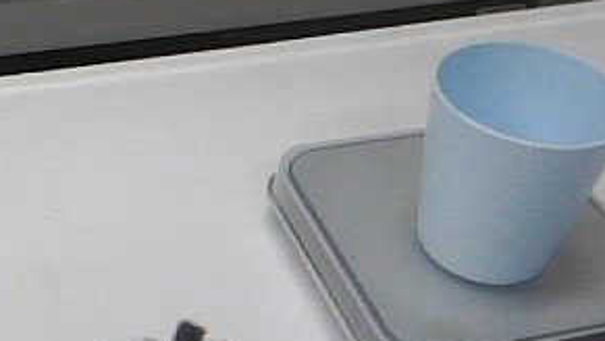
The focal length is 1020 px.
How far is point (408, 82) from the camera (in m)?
0.63
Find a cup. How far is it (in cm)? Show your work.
Location: (527, 119)
Edge pixels: (441, 264), (558, 51)
Apparent size = √((558 − 441)² + (264 − 51)²) = 243 px
Real size ≈ 10.2 cm
Depth = focal length × real size ÷ apparent size = 1020 × 10.2 ÷ 243 = 42.8 cm
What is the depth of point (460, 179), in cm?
40.4
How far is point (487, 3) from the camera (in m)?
0.71
